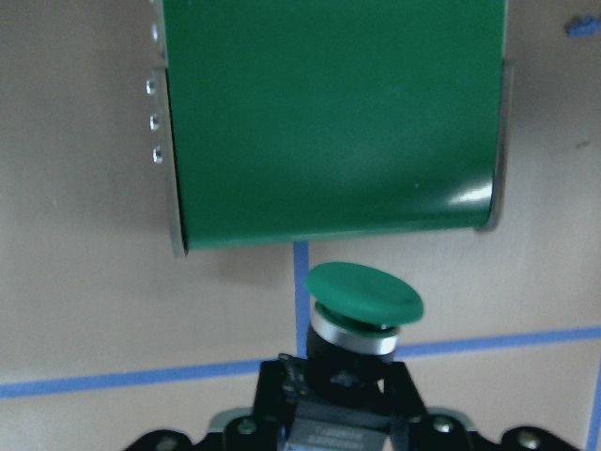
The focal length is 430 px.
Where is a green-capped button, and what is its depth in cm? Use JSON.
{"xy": [362, 293], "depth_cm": 15.3}
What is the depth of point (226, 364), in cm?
28.7
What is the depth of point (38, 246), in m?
0.252
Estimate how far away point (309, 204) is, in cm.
20.0
